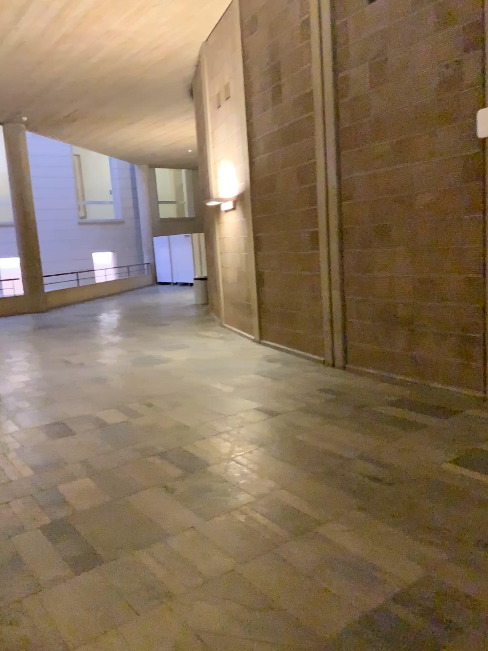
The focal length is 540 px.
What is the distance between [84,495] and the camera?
3277 mm

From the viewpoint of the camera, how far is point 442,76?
4.53 metres

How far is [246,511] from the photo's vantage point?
9.78 feet

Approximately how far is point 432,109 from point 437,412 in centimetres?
257

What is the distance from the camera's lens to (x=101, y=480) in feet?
11.4

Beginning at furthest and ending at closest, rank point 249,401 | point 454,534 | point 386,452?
point 249,401
point 386,452
point 454,534

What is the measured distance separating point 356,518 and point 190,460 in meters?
1.32

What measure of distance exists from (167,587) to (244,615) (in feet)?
1.27

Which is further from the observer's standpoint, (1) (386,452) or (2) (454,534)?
(1) (386,452)

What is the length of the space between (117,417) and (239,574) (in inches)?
103

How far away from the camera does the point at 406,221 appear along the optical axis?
4.99 meters

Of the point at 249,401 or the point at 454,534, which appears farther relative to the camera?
the point at 249,401

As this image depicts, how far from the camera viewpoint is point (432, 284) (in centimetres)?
488

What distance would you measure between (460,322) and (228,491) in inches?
104

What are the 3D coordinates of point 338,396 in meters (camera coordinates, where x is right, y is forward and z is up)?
(0.87, 4.96, -0.72)

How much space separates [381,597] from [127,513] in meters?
1.46

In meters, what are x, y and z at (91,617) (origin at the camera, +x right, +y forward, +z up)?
(-0.62, 2.20, -1.22)

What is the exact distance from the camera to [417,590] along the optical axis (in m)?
2.24

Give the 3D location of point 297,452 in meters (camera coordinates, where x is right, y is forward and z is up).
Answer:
(0.38, 3.74, -0.93)

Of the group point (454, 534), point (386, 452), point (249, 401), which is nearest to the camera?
point (454, 534)

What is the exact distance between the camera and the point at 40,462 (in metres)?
3.83

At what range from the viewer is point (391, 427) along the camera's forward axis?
161 inches
